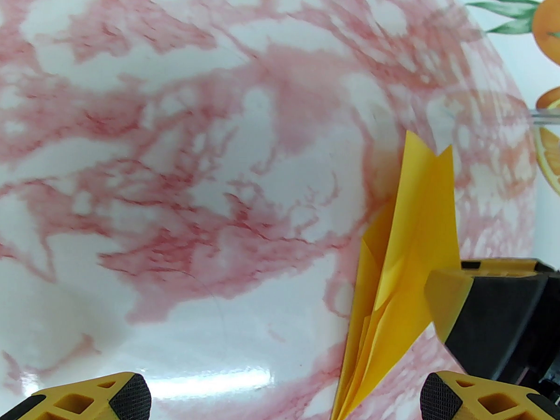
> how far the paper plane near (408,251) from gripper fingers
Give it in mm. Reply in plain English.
Distance from the fingertips to the paper plane near (408,251): 131 mm.
